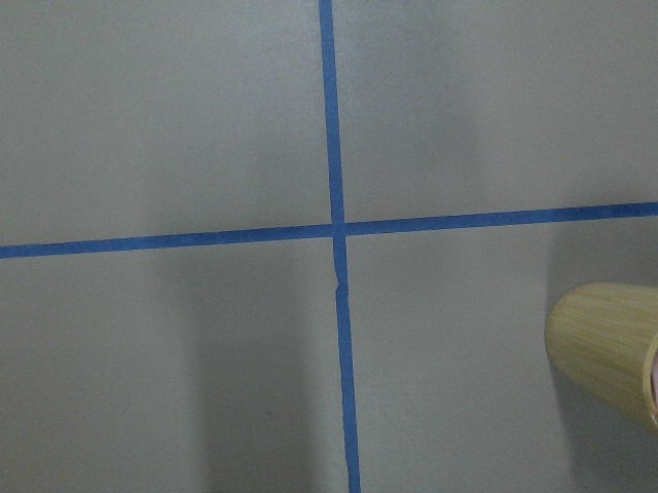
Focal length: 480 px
The camera's distance to point (188, 89) comes out to 374 millimetres.
Point (629, 97) has a depth from the camera of 352 millimetres.
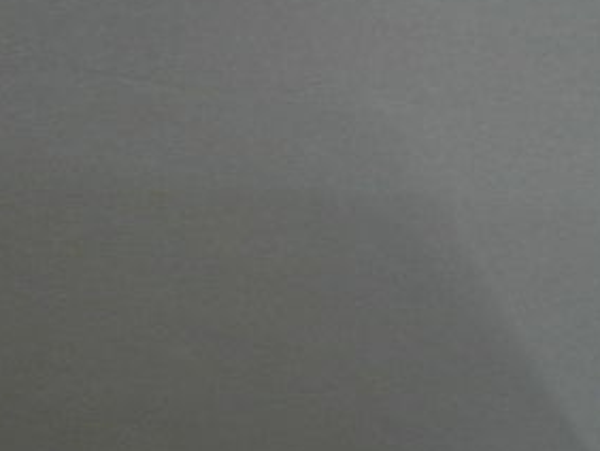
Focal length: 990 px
The camera's distance to point (498, 75) comes out to 226 millimetres.
Point (307, 130) has a depth from the camera of 229 millimetres.
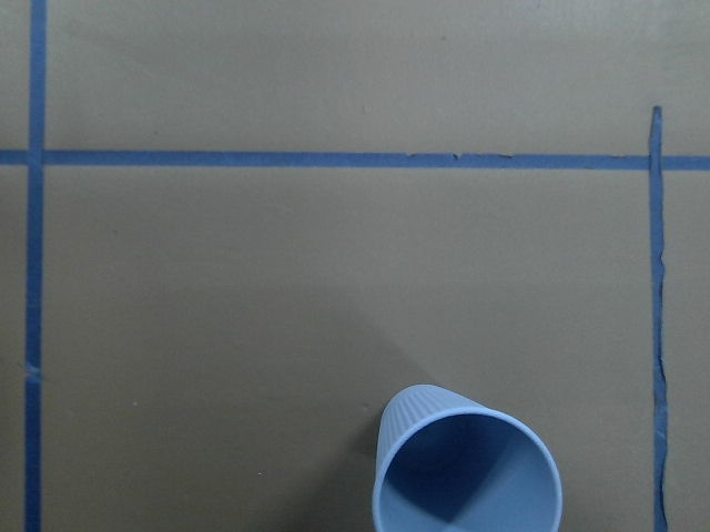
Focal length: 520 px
The camera's distance to point (355, 59) comes out to 337 millimetres.
Point (658, 377) has a depth from the camera of 342 millimetres.
